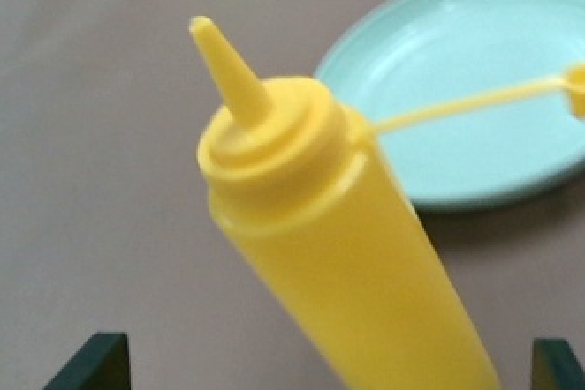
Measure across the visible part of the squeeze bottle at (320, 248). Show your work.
True size ≈ 4.5 cm
Edge pixels: (270, 289), (399, 187)
Size in the image = √((399 − 270)² + (289 − 187)²) = 164 px
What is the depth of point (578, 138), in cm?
32.8
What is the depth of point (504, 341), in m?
0.270
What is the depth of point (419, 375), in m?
0.205
